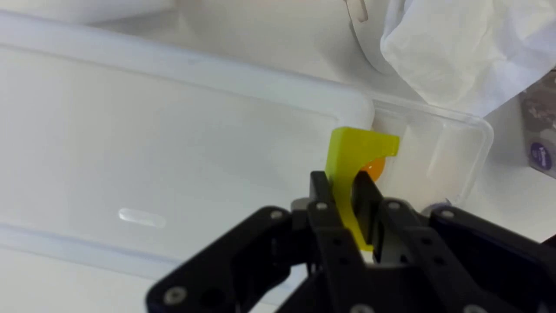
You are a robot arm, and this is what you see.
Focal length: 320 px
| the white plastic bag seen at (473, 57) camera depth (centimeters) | 27.3 |
